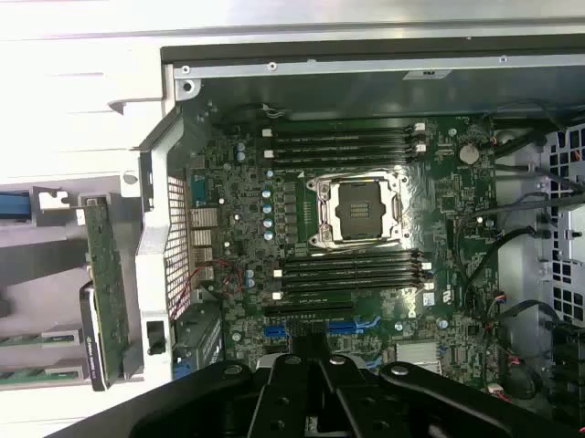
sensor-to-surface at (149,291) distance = 21 cm.
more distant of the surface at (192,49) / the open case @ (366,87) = The open case @ (366,87).
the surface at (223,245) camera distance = 35 cm.
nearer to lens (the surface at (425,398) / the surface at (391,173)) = The surface at (425,398).
